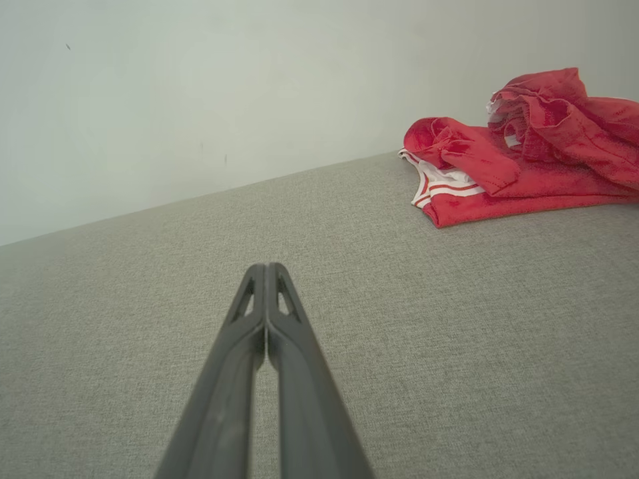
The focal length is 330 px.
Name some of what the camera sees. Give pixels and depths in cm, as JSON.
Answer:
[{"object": "garment", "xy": [536, 152], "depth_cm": 29.7}]

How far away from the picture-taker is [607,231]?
0.256m

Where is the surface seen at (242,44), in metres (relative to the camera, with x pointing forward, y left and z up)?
(0.524, 0.122, 0.308)

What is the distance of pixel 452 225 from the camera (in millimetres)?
285

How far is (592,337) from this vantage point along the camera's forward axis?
0.624 ft

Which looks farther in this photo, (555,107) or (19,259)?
(19,259)

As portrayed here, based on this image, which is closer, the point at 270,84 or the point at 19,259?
the point at 19,259

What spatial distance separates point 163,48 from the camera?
0.514m

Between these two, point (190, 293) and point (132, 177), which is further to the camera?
point (132, 177)

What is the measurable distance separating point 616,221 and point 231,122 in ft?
1.735

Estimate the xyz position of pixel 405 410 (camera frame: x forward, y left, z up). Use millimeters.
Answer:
(171, -45, -91)

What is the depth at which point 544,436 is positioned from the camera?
15.5 centimetres

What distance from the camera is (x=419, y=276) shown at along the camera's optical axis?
244 millimetres

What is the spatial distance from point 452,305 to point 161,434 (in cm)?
19.9

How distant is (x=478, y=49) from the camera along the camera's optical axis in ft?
1.837

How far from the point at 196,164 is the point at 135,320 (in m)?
0.429

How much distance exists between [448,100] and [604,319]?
1.598ft

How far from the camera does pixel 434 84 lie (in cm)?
58.0
